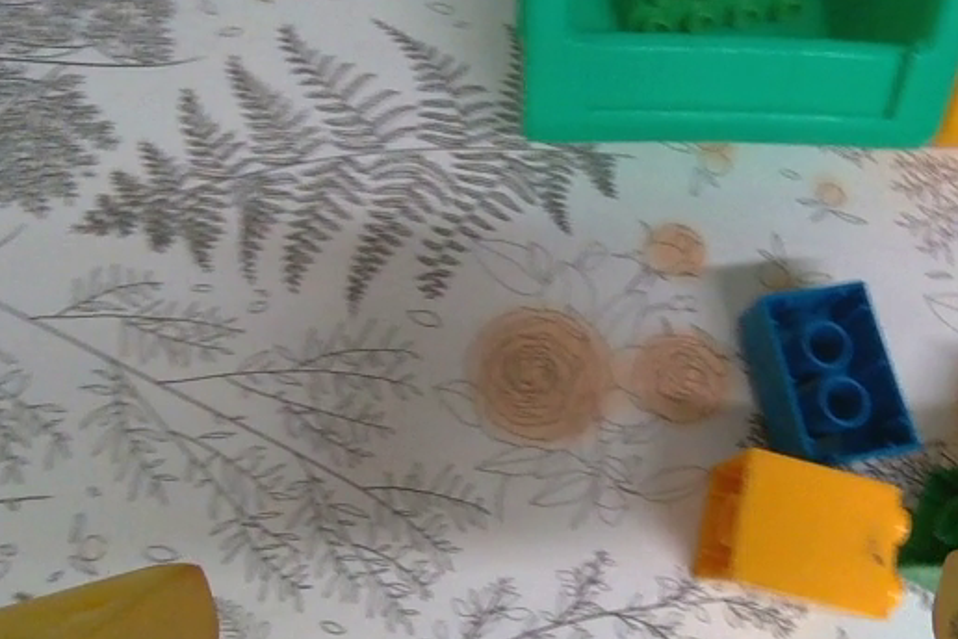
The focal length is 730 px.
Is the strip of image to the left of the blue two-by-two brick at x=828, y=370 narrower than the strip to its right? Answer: no
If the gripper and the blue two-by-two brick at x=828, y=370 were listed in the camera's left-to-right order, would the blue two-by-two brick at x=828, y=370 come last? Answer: yes
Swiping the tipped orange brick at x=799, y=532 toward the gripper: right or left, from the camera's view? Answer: left
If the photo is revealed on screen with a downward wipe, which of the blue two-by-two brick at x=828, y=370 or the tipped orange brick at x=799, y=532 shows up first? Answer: the blue two-by-two brick
